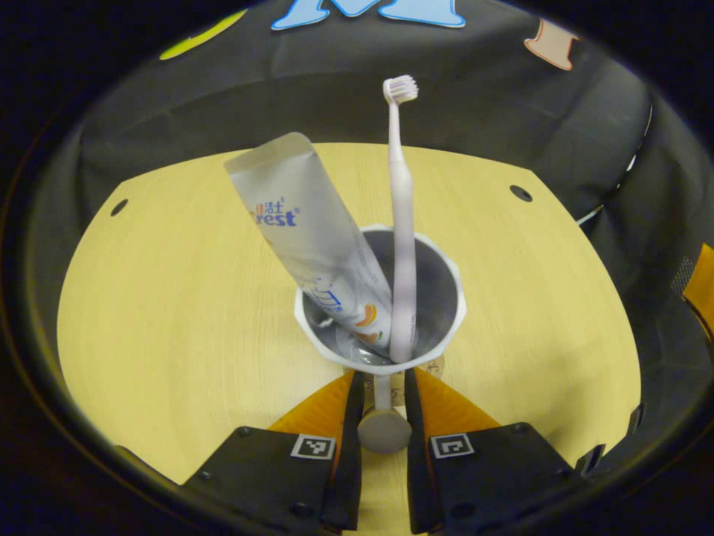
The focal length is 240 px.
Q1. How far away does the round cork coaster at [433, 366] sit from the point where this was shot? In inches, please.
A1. Depth: 8.0 inches.

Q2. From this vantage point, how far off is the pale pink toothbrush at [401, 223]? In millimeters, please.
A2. Roughly 103 millimeters.

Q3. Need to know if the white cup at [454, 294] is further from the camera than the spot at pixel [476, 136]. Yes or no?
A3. No

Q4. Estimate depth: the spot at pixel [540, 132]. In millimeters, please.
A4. I'd estimate 316 millimeters.

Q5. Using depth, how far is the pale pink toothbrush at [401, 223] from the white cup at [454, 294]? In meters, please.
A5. Approximately 0.047 meters.

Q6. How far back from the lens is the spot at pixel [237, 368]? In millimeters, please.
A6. 192 millimeters.

